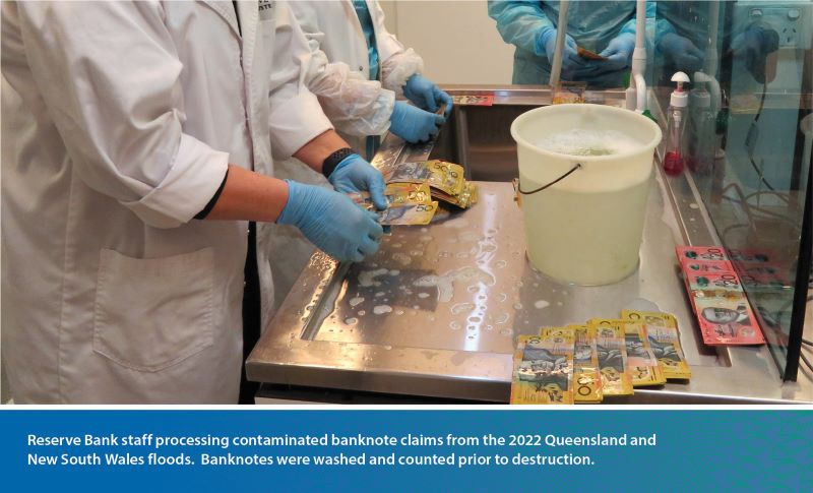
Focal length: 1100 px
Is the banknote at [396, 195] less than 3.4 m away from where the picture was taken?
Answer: yes
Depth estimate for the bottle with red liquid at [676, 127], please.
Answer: 1.90 m
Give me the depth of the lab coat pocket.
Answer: 1.65 m
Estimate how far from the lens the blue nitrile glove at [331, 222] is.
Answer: 1.66 m
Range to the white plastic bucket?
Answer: 1.53 m
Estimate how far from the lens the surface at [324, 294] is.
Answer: 1.64 m
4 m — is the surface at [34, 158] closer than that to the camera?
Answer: yes
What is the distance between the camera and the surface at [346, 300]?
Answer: 1.64 m
